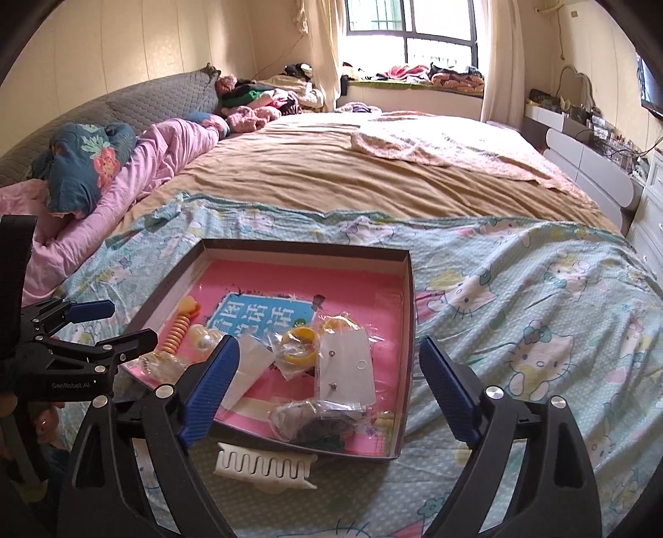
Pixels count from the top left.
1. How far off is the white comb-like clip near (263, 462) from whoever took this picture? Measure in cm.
13.7 centimetres.
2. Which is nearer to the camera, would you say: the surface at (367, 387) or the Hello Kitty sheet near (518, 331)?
The surface at (367, 387).
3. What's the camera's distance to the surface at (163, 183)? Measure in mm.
771 millimetres.
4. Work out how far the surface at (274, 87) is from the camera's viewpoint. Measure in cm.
174.7 centimetres.
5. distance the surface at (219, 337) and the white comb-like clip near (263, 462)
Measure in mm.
133 millimetres.
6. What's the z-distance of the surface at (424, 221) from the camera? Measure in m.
0.386 metres.
